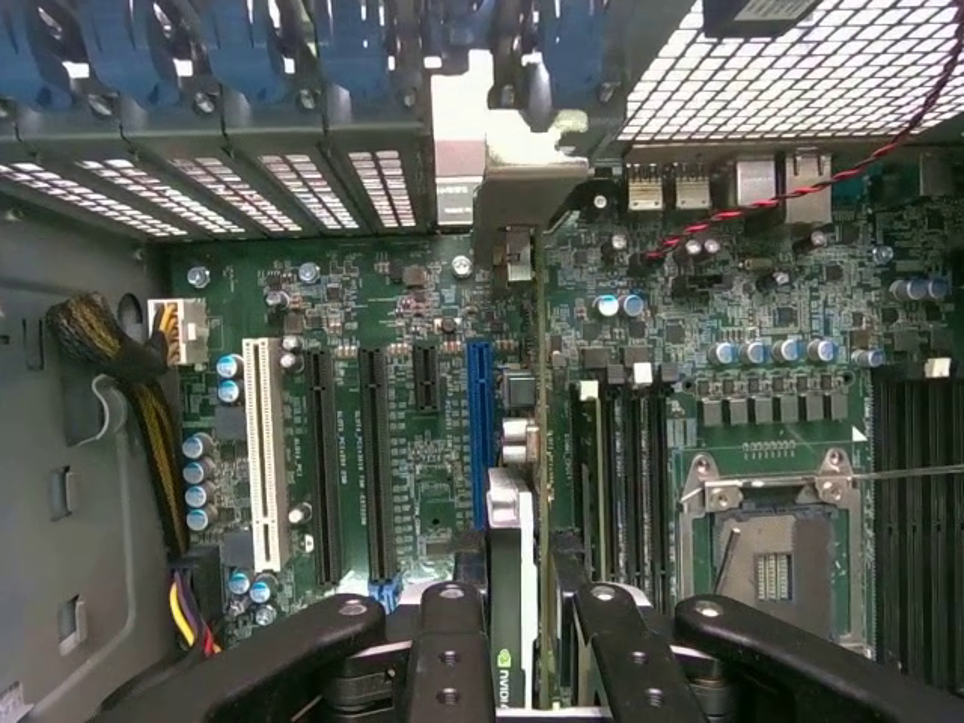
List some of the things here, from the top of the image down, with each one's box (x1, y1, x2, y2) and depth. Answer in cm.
- green motherboard: [170, 197, 964, 654], 23.2 cm
- black yellow cable bundle: [47, 294, 188, 557], 15.9 cm
- black yellow cable bundle: [169, 572, 221, 657], 19.0 cm

